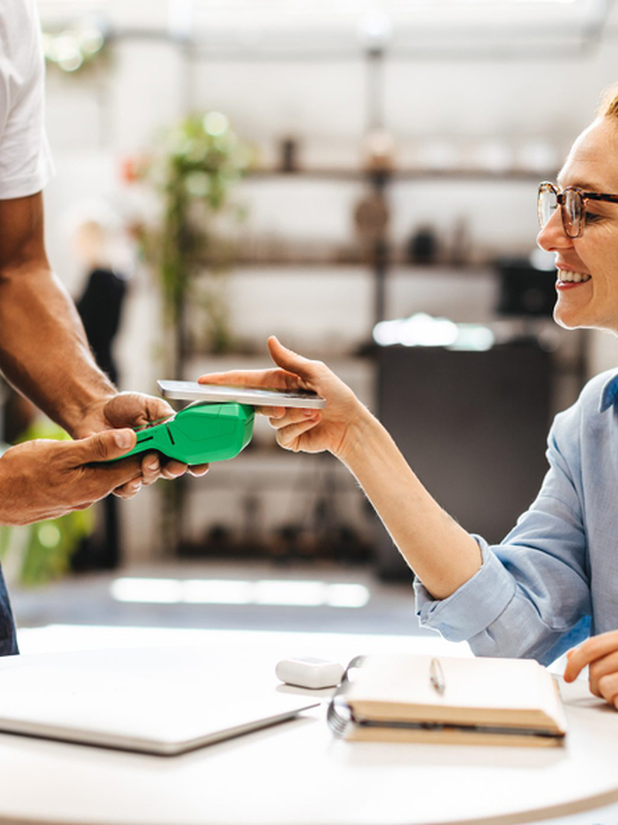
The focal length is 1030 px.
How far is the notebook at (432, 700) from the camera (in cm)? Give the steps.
Edges: (328, 705), (564, 712)
Physical span ≈ 21.6 cm
Apparent span = √((564 - 328)² + (712 - 705)²) = 236 px
Depth = focal length × physical span / apparent span = 1030 × 21.6 / 236 = 94.3 cm
